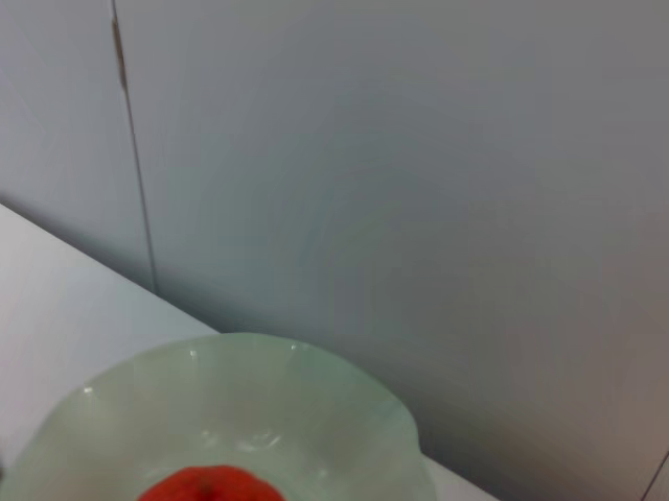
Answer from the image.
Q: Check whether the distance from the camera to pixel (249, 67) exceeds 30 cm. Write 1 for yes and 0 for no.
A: 1
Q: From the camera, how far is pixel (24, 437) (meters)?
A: 0.404 m
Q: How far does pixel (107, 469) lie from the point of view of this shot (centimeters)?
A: 36.6 cm
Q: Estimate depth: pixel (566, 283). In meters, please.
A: 0.324 m
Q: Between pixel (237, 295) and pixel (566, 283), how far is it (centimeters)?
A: 25.4 cm
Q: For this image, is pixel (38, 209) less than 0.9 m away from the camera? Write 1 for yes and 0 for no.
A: 1
